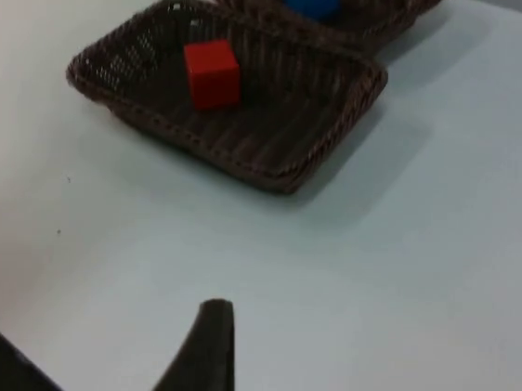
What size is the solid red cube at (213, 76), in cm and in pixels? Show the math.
Physical size ≈ 6.7 cm
Edge pixels: (208, 42), (218, 106)
Apparent size = √((218 − 208)² + (106 − 42)²) = 65 px
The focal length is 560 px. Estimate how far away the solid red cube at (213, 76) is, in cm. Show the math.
Depth = focal length × physical size ÷ apparent size = 560 × 6.7 ÷ 65 = 57.7 cm
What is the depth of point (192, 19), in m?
0.665
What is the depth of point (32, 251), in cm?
50.6
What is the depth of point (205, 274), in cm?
47.4
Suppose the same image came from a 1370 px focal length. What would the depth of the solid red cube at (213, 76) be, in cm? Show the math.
Depth = focal length × physical size ÷ apparent size = 1370 × 6.7 ÷ 65 = 141.2 cm
